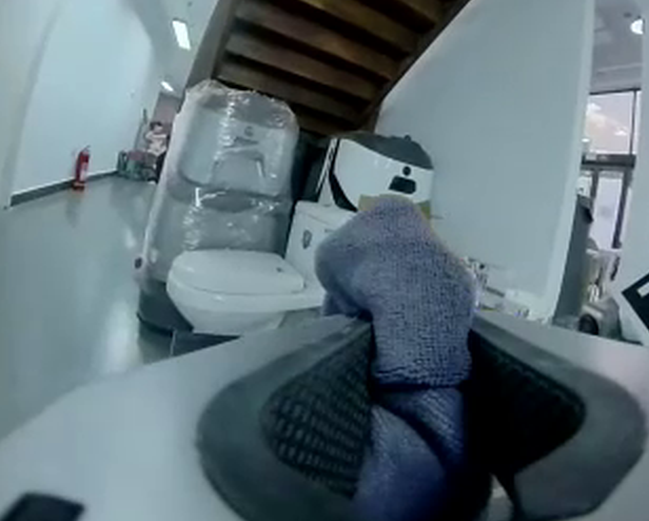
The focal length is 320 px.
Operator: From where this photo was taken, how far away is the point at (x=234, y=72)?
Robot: Approximately 7 feet.
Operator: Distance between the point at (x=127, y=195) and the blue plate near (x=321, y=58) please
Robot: I can't find the blue plate in this picture.
